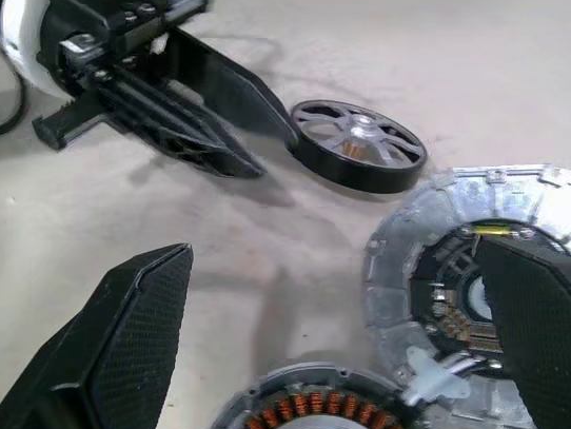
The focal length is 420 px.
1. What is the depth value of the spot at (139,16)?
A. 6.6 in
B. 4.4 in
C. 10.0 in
A
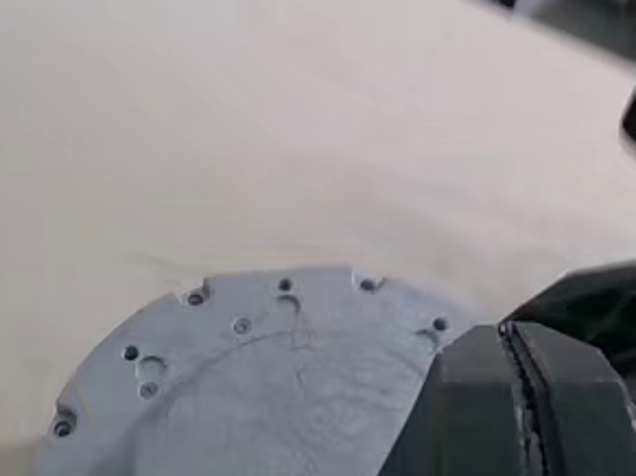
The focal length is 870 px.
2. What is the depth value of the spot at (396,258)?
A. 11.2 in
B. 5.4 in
A
